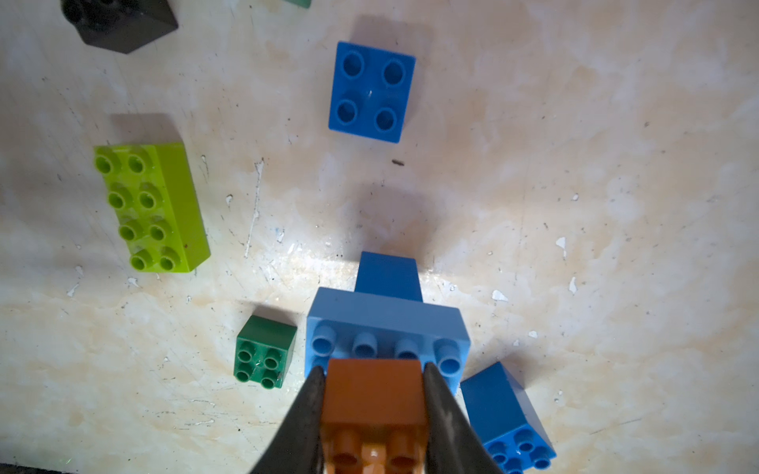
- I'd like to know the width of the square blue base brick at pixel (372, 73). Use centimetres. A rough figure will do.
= 3
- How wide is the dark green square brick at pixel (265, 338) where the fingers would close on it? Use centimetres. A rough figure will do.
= 3
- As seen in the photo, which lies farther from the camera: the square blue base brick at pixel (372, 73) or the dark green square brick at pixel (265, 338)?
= dark green square brick
